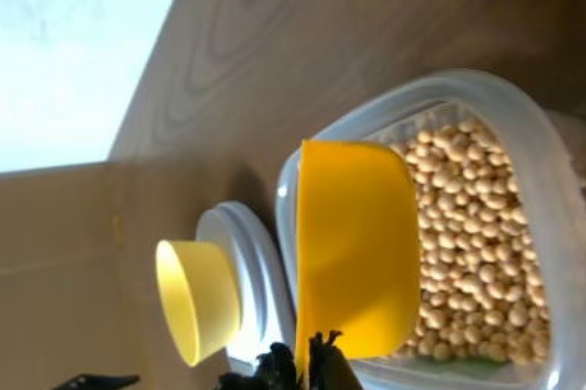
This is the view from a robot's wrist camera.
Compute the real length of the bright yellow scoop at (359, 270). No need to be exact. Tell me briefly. I make the bright yellow scoop at (359, 270) about 6cm.
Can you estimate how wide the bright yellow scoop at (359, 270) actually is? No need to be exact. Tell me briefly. Looks like 3cm.
